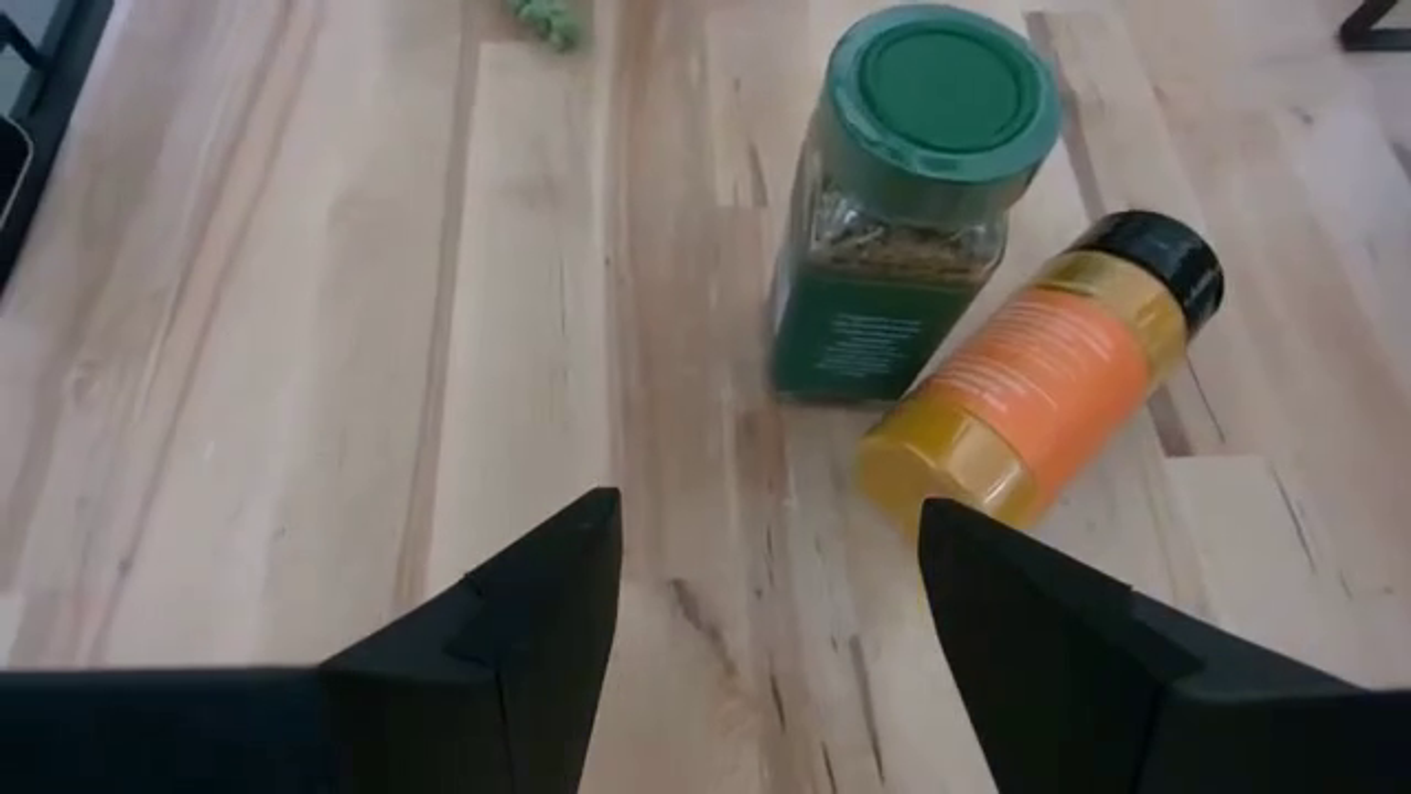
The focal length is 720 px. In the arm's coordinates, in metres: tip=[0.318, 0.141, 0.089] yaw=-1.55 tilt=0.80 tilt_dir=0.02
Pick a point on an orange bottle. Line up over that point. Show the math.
Orange bottle: at (1037, 387)
Where the gripper would land: (748, 617)
Error right in the picture ~ 0.070 m
Error up in the picture ~ 0.050 m
Picture right, in the arm's axes = (cos(yaw), sin(yaw)) = (cos(-1.55), sin(-1.55)) = (0.021, -1.000)
Picture up, in the arm's axes = (-sin(yaw), cos(yaw)) = (1.000, 0.021)
Move = error right * picture right + error up * picture up = 0.070 * (0.021, -1.000) + 0.050 * (1.000, 0.021) = (0.051, -0.069) m
Target = tip + move = (0.318, 0.141) + (0.051, -0.069) = (0.369, 0.072) m
Length of the move = sqrt(0.051**2 + (-0.069)**2) = 0.086 m
Lined up already (within 0.02 m)? 0.086 >= 0.02, so no
